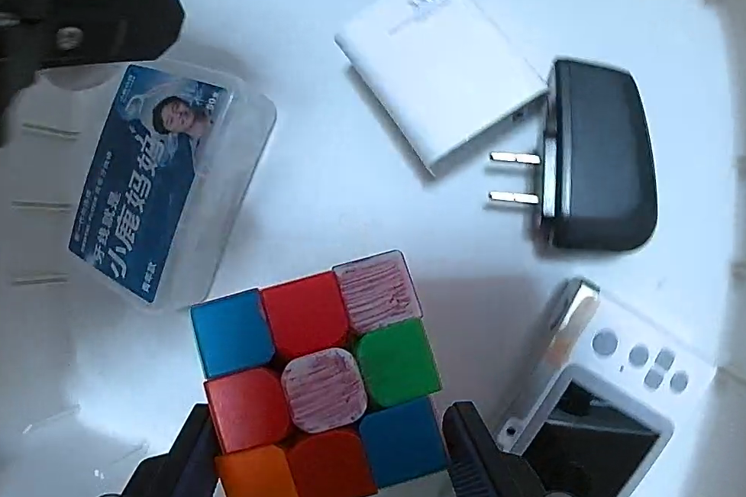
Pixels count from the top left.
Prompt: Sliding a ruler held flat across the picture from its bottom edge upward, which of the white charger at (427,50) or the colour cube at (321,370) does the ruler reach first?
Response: the colour cube

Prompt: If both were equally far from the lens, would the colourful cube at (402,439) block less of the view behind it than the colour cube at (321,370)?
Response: yes

